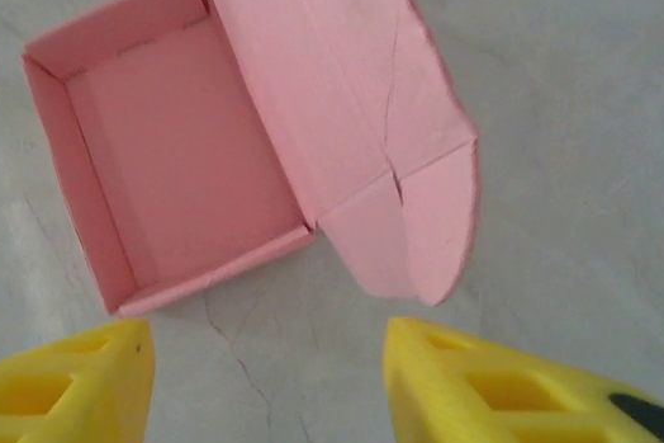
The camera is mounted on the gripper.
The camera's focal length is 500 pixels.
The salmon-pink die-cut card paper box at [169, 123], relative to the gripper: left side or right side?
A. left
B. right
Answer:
A
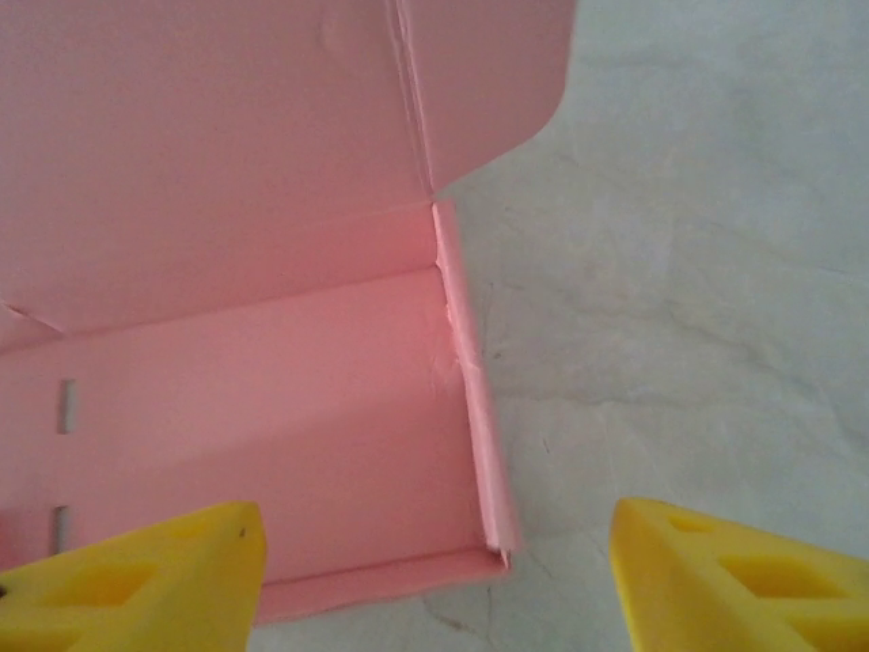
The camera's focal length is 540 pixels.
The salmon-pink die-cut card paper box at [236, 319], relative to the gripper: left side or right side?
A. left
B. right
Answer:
A
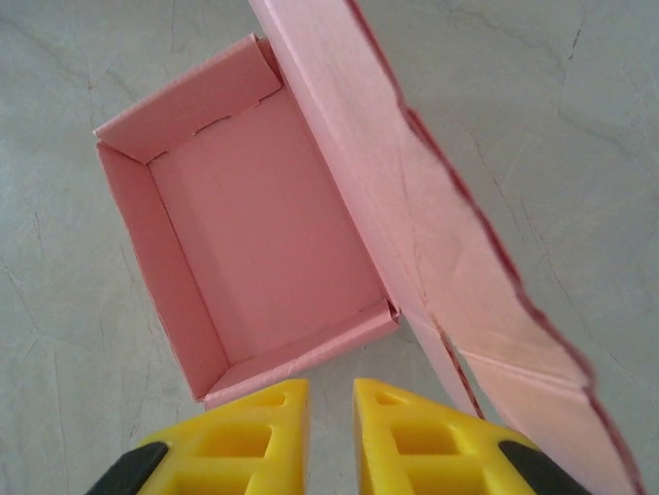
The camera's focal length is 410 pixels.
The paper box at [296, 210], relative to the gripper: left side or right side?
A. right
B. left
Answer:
B
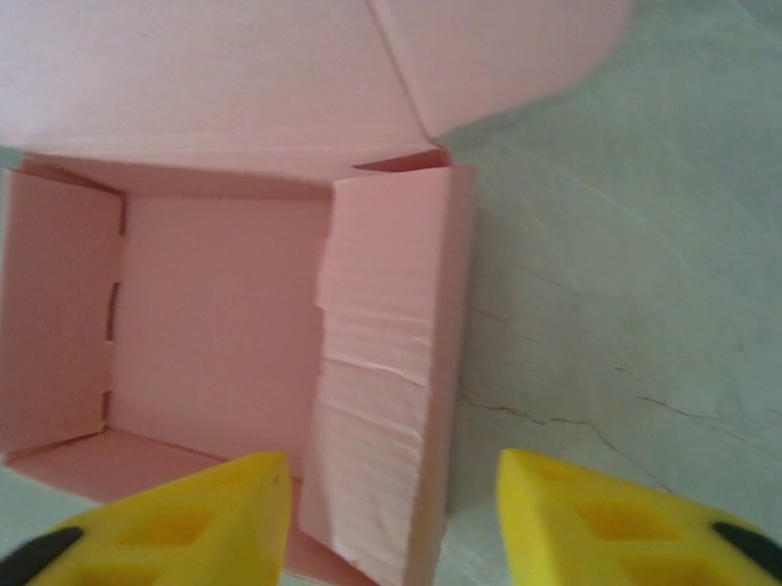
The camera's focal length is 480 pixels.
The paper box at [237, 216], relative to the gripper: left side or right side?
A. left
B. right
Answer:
A
